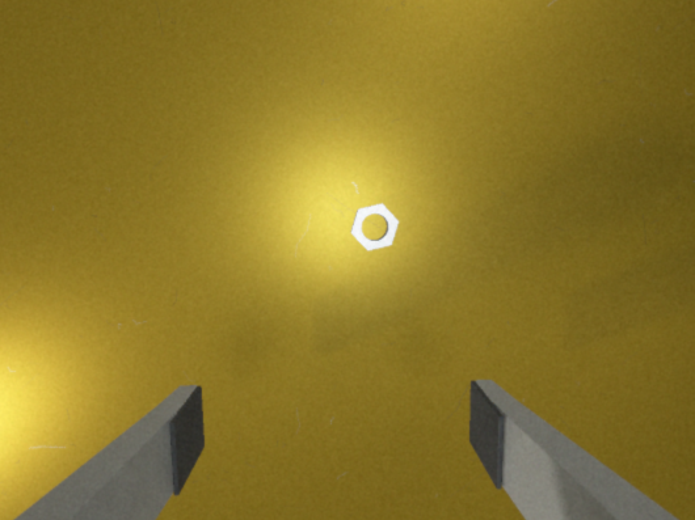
- Camera distance of the point at [521, 51]?
[a] 1.824 m
[b] 0.861 m
[c] 0.407 m
[d] 0.192 m
- d
- Depth of the point at [226, 504] from the viewer?
[a] 0.207 m
[b] 0.374 m
- a
- Could you check which is nearer to the camera, the point at [683, 152] or the point at [518, 474]?
[a] the point at [518, 474]
[b] the point at [683, 152]
- a
- How far back from the lens is the point at [273, 452]?
[a] 0.205 m
[b] 0.448 m
[c] 0.094 m
- a
- Please report the distance between the lens and the nut at [388, 232].
[a] 0.189 m
[b] 0.126 m
[c] 0.084 m
[d] 0.283 m
- a
- Can you tell how far the point at [268, 49] is from the camera?
[a] 0.096 m
[b] 0.189 m
[c] 0.373 m
- b
